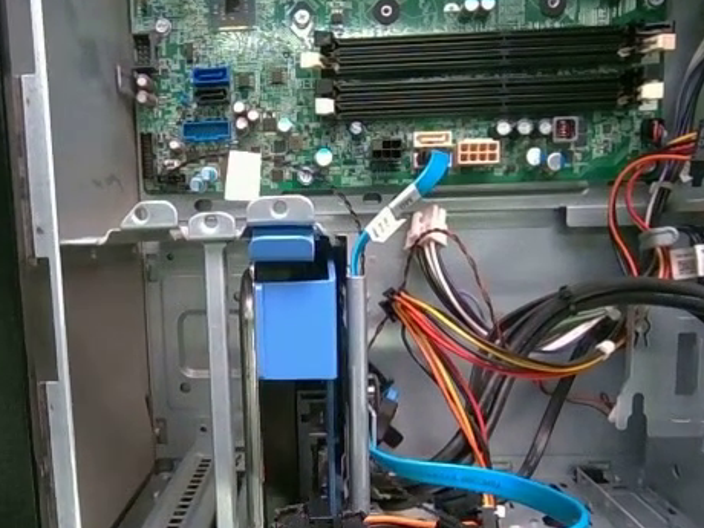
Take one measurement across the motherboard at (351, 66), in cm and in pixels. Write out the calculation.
Physical span ≈ 23.3 cm
Edge pixels: (135, 66), (661, 66)
Apparent span = 661 - 135 = 526 px
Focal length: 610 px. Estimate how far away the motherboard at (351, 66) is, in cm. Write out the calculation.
Distance from the camera = focal length × physical span / apparent span = 610 × 23.3 / 526 = 27.0 cm
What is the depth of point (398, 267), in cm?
30.3
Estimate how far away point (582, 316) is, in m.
0.282
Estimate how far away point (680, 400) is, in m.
0.251
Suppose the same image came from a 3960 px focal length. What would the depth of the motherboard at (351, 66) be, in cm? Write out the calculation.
Distance from the camera = focal length × physical span / apparent span = 3960 × 23.3 / 526 = 175.4 cm
